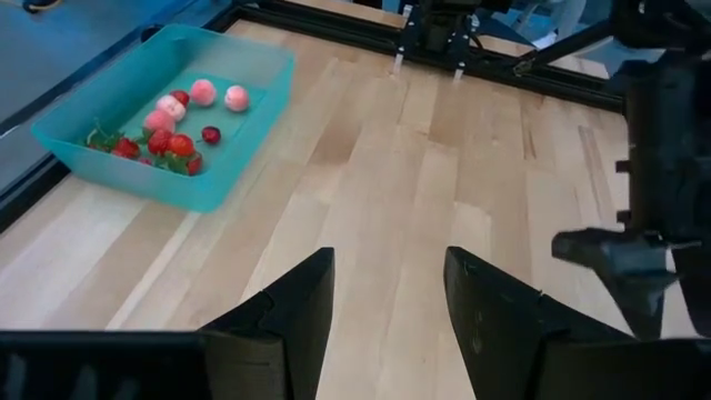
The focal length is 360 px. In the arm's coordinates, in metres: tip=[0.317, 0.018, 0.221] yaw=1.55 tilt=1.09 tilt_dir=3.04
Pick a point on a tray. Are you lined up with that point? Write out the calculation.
Tray: pixel (239, 150)
Where the gripper would land if lowered straight down: below the picture
Offset right in the picture ~ -0.119 m
Offset up in the picture ~ 0.253 m
Picture right, in the arm's axes = (cos(yaw), sin(yaw)) = (cos(1.55), sin(1.55)) = (0.021, 1.000)
Picture up, in the arm's axes = (-sin(yaw), cos(yaw)) = (-1.000, 0.021)
Move = offset right * picture right + offset up * picture up = -0.119 * (0.021, 1.000) + 0.253 * (-1.000, 0.021) = (-0.255, -0.114) m
Target = tip + move = (0.317, 0.018) + (-0.255, -0.114) = (0.062, -0.096) m
Distance to move = sqrt((-0.255)**2 + (-0.114)**2) = 0.279 m
Lined up (within 0.02 m)? 0.279 >= 0.02, so no
